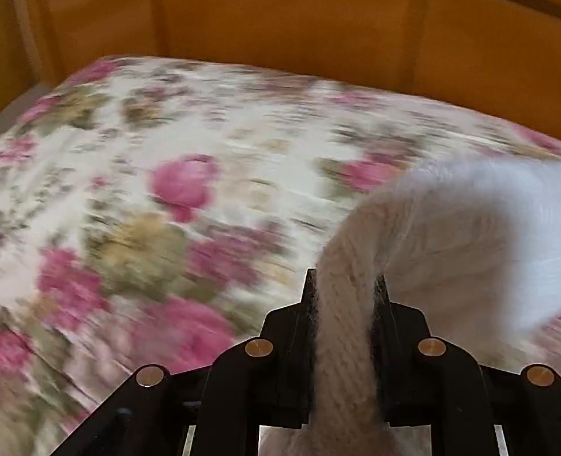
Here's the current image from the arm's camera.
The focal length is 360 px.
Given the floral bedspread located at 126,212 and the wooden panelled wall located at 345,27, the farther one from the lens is the wooden panelled wall.
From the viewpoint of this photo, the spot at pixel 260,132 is 299 mm away.
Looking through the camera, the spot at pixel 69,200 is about 259 mm away.
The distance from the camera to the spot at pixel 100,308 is 205 mm.
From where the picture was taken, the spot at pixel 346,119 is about 304 mm away.
